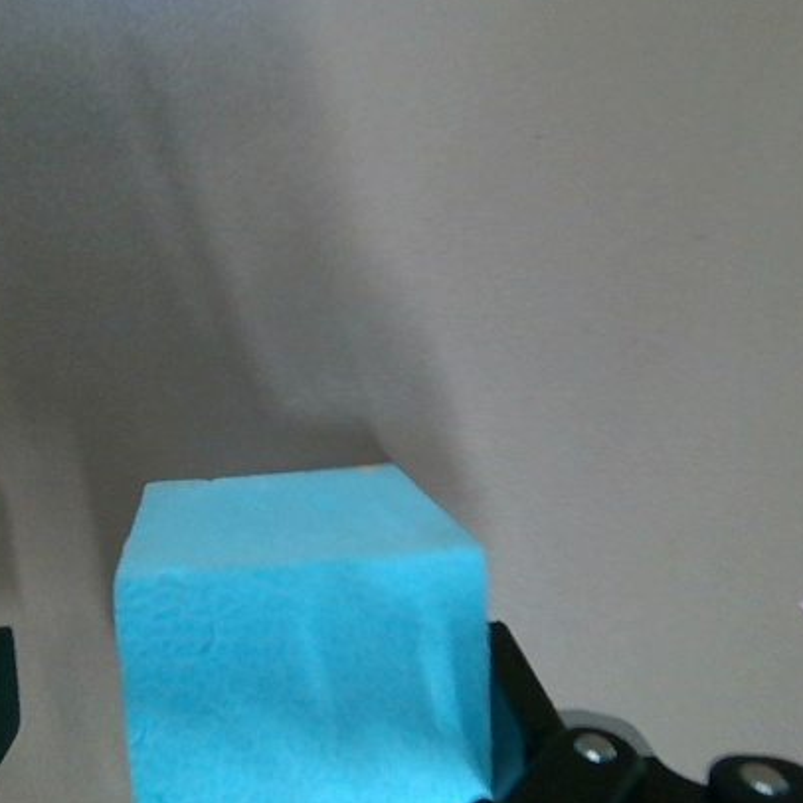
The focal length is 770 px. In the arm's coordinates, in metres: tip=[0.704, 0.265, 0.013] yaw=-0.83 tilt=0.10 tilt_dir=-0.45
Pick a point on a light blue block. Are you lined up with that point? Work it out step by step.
Light blue block: at (301, 651)
Going straight down, the gripper lands at: (243, 633)
Error right in the image ~ 0.008 m
Error up in the image ~ 0.019 m (measured in the arm's xy plane; from this camera angle, the point appears below the landing spot)
Image right, in the arm's axes = (cos(yaw), sin(yaw)) = (cos(-0.83), sin(-0.83)) = (0.675, -0.738)
Image up, in the arm's axes = (-sin(yaw), cos(yaw)) = (0.738, 0.675)
Move = error right * image right + error up * image up = 0.008 * (0.675, -0.738) + 0.019 * (0.738, 0.675) = (0.019, 0.007) m
New position = tip + move = (0.704, 0.265) + (0.019, 0.007) = (0.723, 0.272) m
Distance to move = sqrt(0.019**2 + 0.007**2) = 0.02025 m
Lined up (within 0.02 m)? 0.02025 >= 0.02, so no
